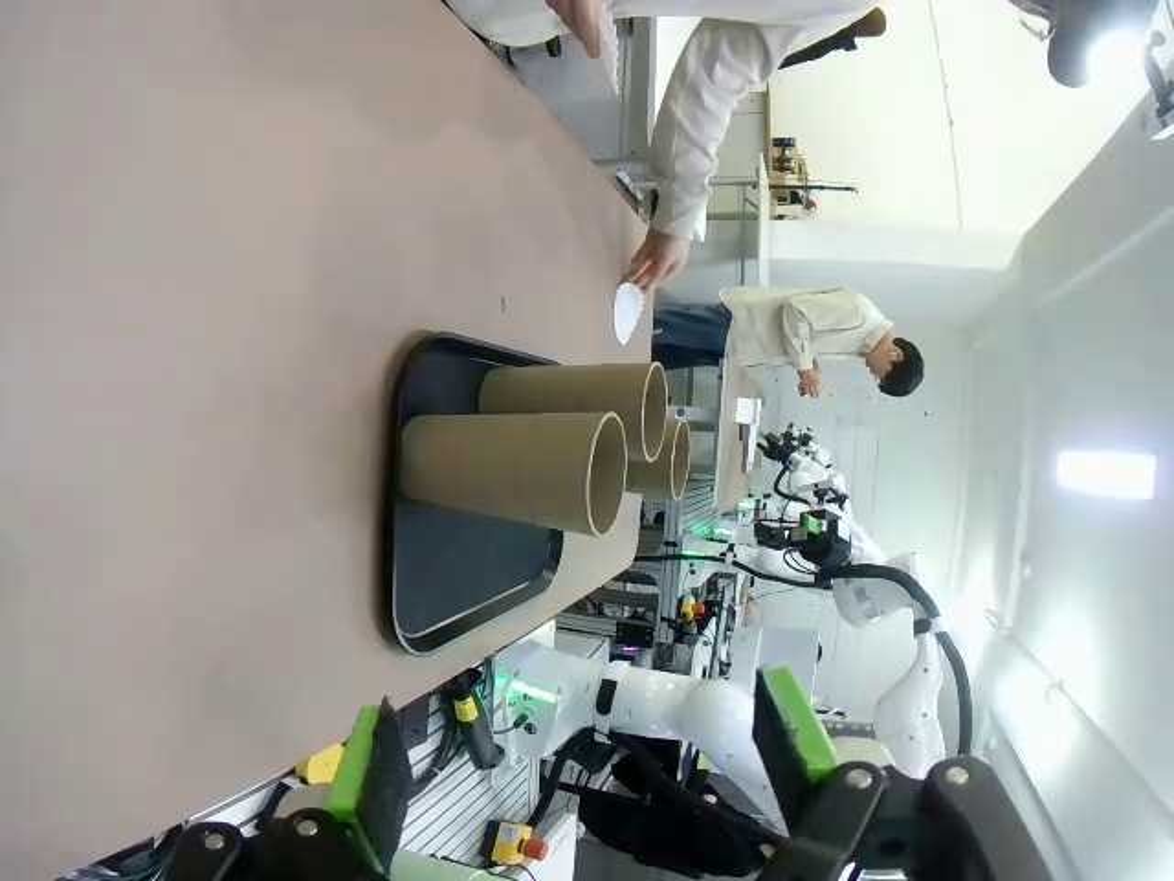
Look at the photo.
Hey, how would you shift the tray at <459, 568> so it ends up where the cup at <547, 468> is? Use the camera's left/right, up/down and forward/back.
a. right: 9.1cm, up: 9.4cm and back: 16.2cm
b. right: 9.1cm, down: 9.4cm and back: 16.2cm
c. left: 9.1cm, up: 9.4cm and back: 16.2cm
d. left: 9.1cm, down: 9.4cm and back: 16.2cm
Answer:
a.
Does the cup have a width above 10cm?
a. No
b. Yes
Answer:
a.
